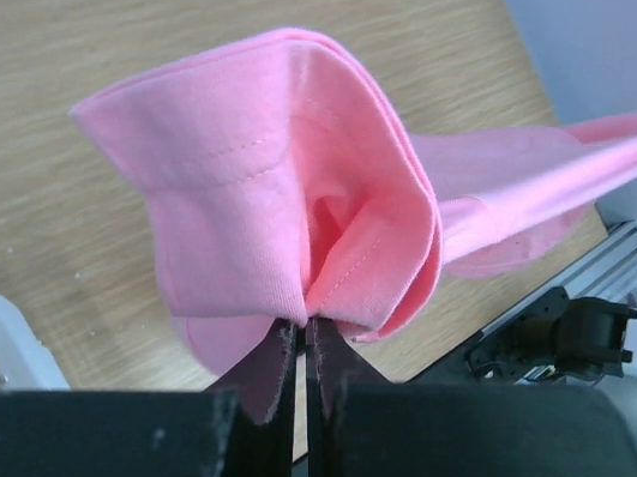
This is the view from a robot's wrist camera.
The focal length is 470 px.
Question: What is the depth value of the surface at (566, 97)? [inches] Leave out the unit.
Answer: 30.5

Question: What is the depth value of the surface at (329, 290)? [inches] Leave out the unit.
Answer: 5.2

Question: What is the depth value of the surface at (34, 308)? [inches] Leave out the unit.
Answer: 16.3

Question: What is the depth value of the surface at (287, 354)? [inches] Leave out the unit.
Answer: 3.9

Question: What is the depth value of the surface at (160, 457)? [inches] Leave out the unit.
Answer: 1.2

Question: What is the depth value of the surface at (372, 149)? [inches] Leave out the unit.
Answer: 4.9

